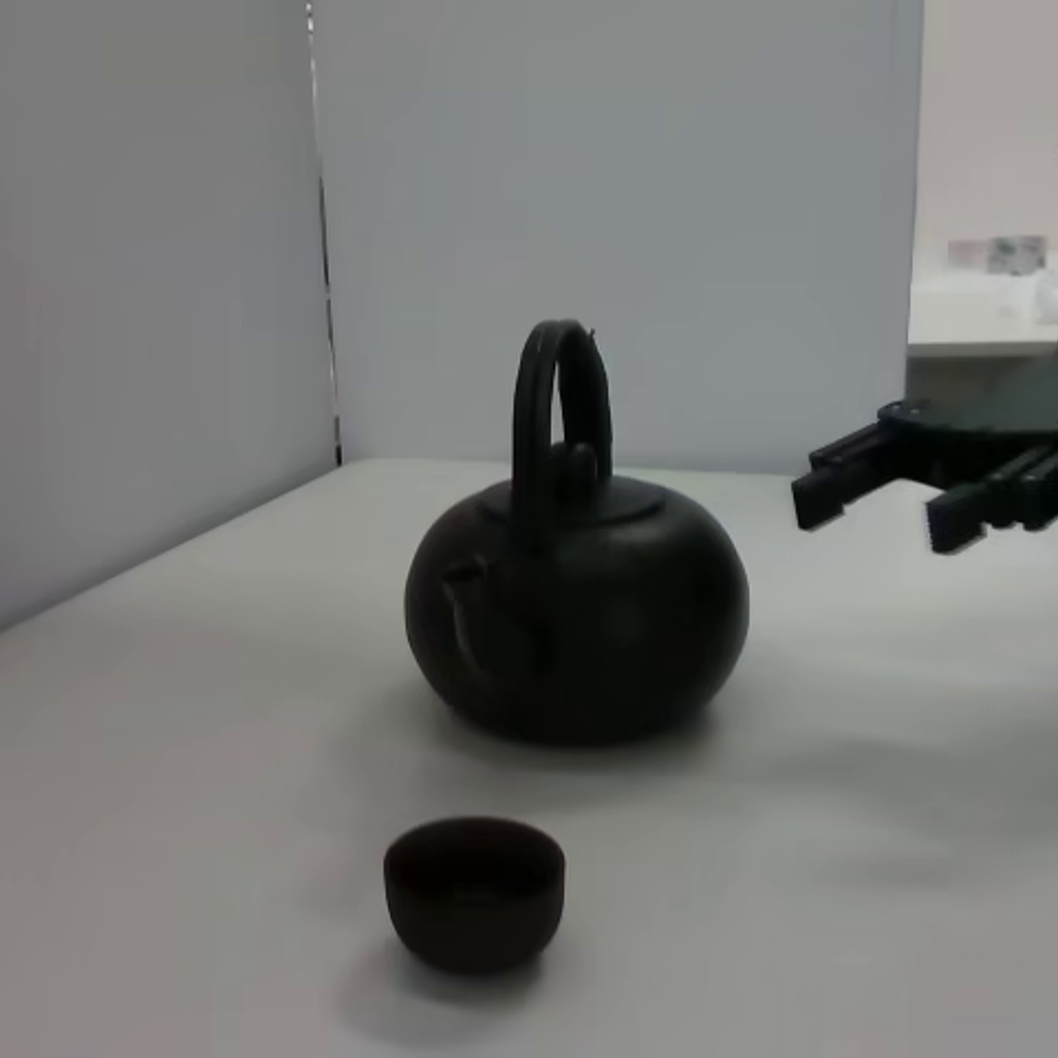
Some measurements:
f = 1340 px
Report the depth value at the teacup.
~15 in

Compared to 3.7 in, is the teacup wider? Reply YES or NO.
NO

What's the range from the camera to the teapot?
~19 in

